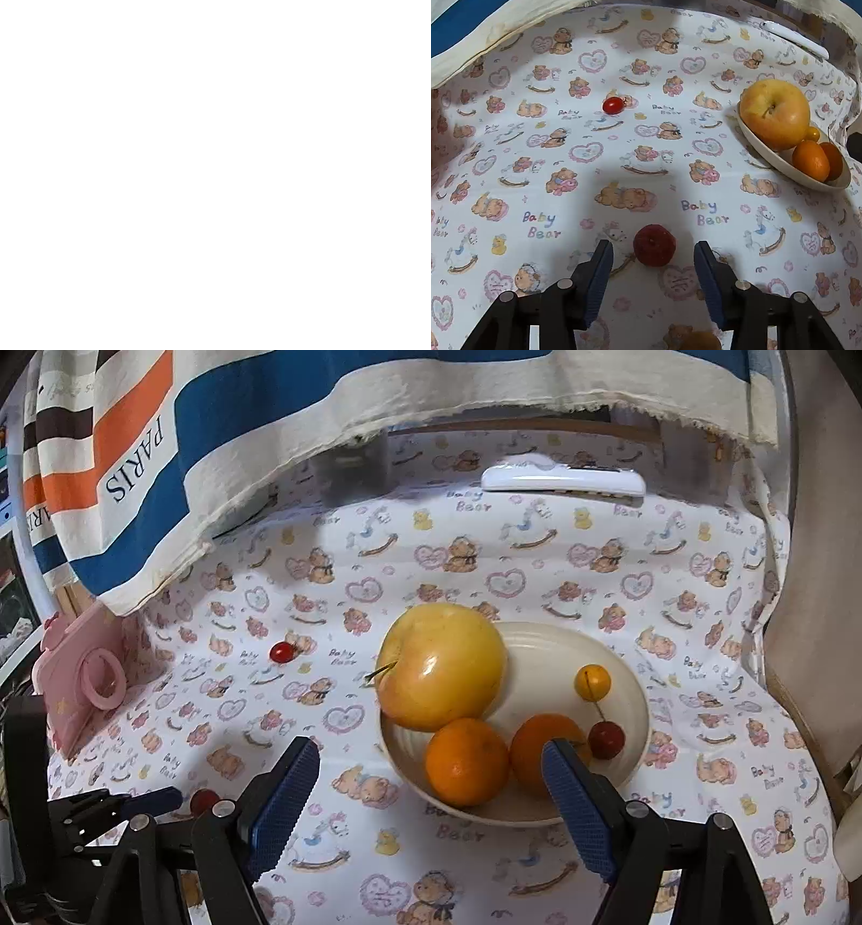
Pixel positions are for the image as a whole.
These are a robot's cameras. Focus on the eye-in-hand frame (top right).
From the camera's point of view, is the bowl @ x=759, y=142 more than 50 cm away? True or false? False.
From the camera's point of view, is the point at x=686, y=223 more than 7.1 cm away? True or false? True.
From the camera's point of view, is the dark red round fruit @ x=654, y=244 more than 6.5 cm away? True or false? True.
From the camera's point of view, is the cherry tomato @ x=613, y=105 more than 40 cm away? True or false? False.
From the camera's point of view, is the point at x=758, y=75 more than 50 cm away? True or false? False.
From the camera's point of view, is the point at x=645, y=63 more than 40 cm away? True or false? False.
